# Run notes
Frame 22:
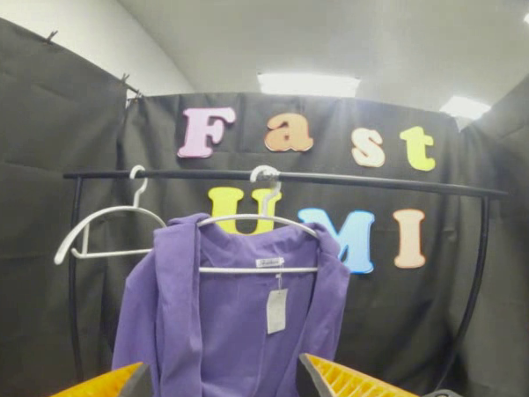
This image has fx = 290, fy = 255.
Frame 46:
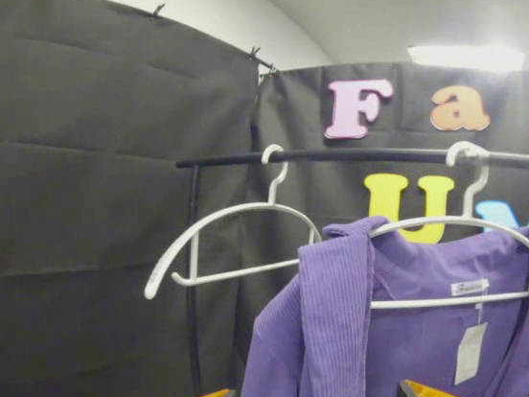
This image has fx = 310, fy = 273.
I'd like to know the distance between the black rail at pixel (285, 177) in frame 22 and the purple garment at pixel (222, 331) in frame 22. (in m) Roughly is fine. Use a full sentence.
The straight-line distance between the black rail at pixel (285, 177) in frame 22 and the purple garment at pixel (222, 331) in frame 22 is 0.32 meters.
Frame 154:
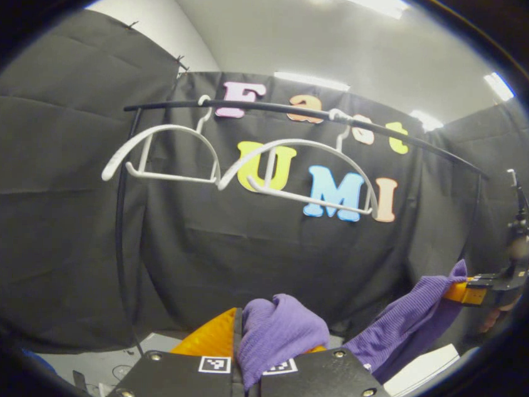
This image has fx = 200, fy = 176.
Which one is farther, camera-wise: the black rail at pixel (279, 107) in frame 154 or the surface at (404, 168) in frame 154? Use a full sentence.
Of the black rail at pixel (279, 107) in frame 154 and the surface at (404, 168) in frame 154, the camera is farther from the surface at (404, 168) in frame 154.
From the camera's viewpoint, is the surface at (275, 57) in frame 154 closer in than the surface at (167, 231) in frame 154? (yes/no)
No.
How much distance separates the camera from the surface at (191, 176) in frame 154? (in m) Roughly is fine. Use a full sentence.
The surface at (191, 176) in frame 154 sits 1.08 meters from the camera.
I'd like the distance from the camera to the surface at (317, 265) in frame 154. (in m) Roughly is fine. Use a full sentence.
The surface at (317, 265) in frame 154 sits 1.10 meters from the camera.
